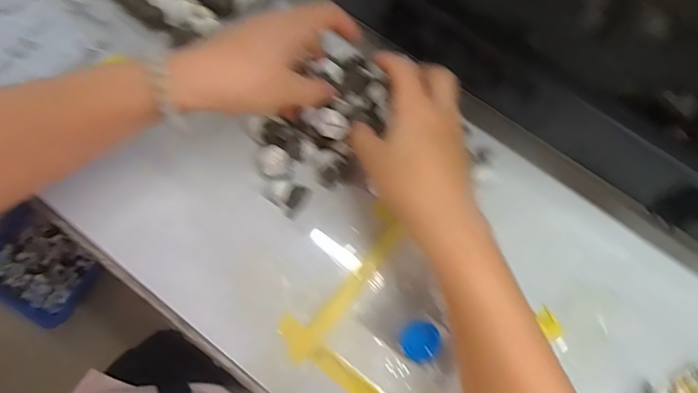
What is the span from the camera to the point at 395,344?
0.357 meters

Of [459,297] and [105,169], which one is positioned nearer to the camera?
[459,297]

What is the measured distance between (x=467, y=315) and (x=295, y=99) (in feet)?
0.592

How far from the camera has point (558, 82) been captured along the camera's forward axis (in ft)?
1.295

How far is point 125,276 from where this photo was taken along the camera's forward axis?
0.373 m

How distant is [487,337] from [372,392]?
4.57 inches

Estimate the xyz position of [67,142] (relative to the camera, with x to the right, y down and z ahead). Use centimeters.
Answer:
(-16.0, -3.1, 27.5)

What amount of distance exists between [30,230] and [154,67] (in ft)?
3.523

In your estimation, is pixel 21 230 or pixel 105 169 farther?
pixel 21 230

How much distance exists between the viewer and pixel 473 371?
0.277 meters

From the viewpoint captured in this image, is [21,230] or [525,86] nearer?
[525,86]

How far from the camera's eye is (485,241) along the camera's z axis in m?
0.283

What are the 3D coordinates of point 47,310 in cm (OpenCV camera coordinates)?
(-67.0, 25.4, 107.5)

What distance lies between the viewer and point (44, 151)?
0.895ft

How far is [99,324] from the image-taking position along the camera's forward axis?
41.91 inches

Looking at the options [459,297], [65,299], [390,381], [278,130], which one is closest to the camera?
[459,297]

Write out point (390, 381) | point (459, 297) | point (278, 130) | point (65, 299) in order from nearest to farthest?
1. point (459, 297)
2. point (390, 381)
3. point (278, 130)
4. point (65, 299)

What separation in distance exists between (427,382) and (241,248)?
6.88 inches

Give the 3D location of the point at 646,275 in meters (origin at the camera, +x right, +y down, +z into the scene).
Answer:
(0.250, 0.066, 0.397)

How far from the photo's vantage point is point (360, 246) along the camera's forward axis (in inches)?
14.94

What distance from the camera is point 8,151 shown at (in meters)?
0.262

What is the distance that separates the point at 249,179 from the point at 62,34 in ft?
0.692

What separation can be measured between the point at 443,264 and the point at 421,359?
0.338 feet
